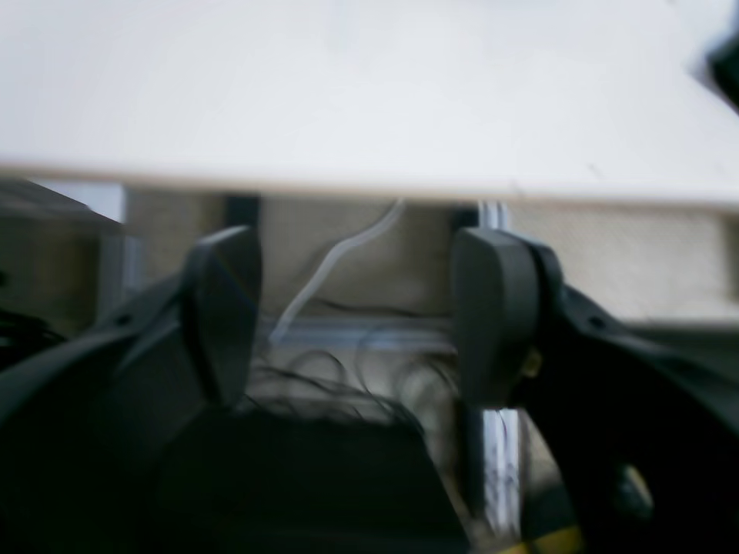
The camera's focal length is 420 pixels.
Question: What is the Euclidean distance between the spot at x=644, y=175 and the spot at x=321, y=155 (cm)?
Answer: approx. 14.2cm

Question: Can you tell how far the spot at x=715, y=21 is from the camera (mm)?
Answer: approx. 190mm

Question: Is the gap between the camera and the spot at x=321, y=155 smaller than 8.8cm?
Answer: no

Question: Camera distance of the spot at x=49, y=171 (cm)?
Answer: approx. 19.0cm

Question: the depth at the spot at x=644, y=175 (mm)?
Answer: approx. 183mm

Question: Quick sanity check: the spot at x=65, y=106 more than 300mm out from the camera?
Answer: no

